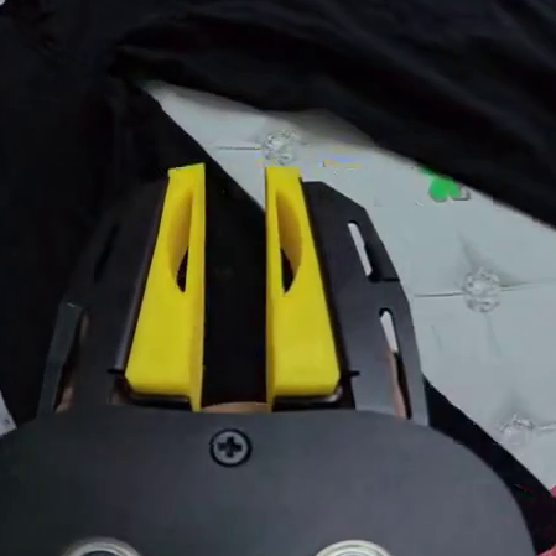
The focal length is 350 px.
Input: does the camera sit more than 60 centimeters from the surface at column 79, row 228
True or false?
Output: False.
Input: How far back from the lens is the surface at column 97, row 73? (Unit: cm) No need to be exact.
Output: That's 30 centimeters.
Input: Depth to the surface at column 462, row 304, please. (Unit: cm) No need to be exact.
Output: 27 centimeters, roughly.
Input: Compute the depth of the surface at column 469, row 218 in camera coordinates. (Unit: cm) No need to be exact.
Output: Roughly 27 centimeters from the viewpoint.
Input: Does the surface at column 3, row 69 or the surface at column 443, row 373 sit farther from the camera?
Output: The more distant is the surface at column 3, row 69.
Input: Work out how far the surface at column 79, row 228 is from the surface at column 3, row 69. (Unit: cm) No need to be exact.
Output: Around 29 centimeters, point to point.
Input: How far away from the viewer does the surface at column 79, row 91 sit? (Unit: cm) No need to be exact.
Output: About 30 centimeters.
